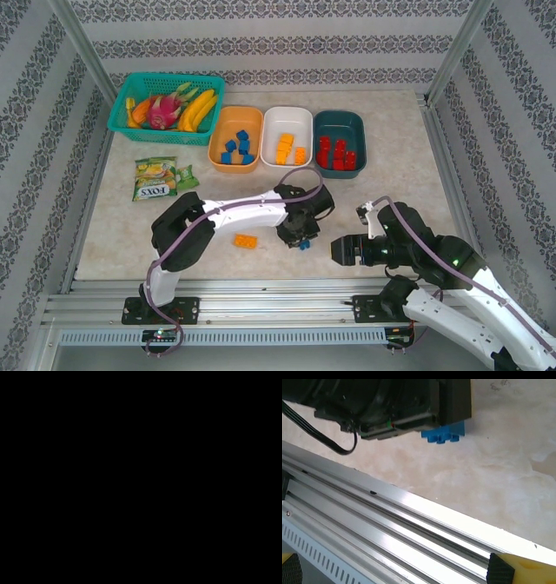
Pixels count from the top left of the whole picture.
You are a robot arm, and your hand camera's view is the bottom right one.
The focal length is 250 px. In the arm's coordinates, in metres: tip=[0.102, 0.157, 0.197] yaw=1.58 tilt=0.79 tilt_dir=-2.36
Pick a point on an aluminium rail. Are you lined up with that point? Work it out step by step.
Aluminium rail: at (399, 514)
Where the gripper would land if it went straight down: (502, 518)
Gap right in the image ≈ -0.124 m
Gap up in the image ≈ -0.001 m
Image right, in the arm's axes = (cos(yaw), sin(yaw)) = (cos(1.58), sin(1.58)) = (-0.009, 1.000)
Image up, in the arm's axes = (-sin(yaw), cos(yaw)) = (-1.000, -0.009)
Move = gap right × image right + gap up × image up = -0.124 × (-0.009, 1.000) + (-0.001) × (-1.000, -0.009) = (0.002, -0.124) m
Target = tip + move = (0.102, 0.157) + (0.002, -0.124) = (0.104, 0.033) m
Length of the move = √(0.002² + (-0.124)²) = 0.124 m
Lined up (within 0.02 m)? 0.124 ≥ 0.02, so no
